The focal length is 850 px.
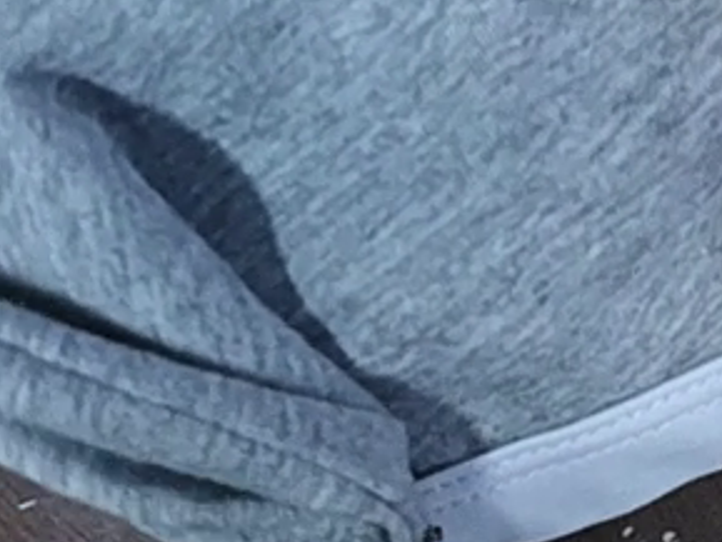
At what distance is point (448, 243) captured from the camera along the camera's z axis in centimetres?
9.5

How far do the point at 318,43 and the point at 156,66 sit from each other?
0.02 meters

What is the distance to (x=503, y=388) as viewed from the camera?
0.10 metres

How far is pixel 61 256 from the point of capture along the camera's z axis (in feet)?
0.30

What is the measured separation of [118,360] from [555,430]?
0.05 m

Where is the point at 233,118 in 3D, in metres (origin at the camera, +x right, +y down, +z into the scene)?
(-0.014, -0.017, 0.092)

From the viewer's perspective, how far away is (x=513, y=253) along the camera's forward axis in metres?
0.10

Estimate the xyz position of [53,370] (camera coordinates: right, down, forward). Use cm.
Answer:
(-3.5, 1.2, 9.3)

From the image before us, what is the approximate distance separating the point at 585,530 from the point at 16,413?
75 mm

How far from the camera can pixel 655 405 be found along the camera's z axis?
0.10 meters

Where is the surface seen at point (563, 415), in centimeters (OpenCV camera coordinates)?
(2.4, 1.8, 10.1)

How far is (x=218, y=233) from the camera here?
0.318 ft

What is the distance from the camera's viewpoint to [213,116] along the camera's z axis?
0.09 m

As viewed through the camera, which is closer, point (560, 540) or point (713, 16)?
point (713, 16)

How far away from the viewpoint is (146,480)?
9.8 cm

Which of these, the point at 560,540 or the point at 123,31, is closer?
the point at 123,31

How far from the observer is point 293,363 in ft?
0.32

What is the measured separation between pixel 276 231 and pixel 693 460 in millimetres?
61

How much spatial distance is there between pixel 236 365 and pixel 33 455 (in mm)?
29

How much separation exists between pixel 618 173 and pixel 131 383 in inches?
2.35
